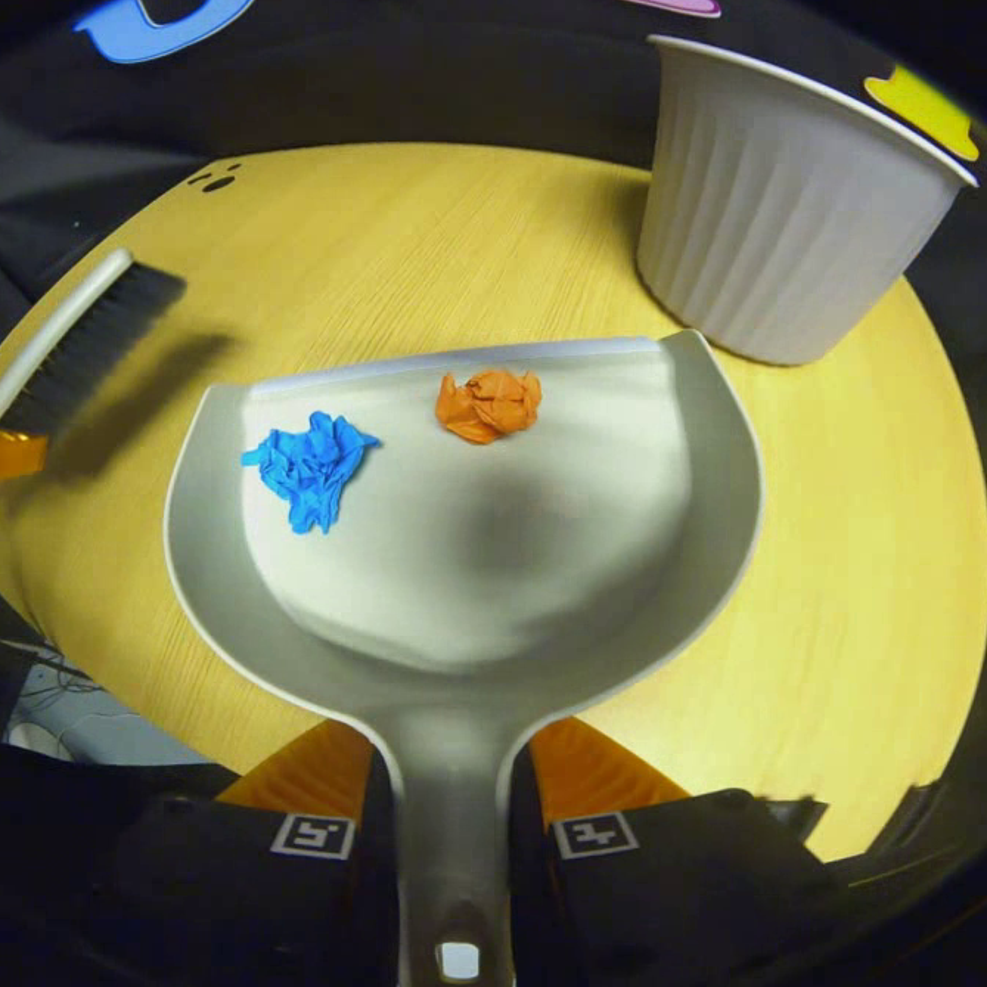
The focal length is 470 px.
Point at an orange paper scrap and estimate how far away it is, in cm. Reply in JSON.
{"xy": [483, 410], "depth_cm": 15.9}
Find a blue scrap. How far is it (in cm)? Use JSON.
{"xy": [306, 462], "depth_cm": 16.6}
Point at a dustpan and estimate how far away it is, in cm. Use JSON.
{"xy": [523, 568], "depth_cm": 14.5}
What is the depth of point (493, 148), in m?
0.373
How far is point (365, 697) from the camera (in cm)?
11.5
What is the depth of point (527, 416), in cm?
15.9
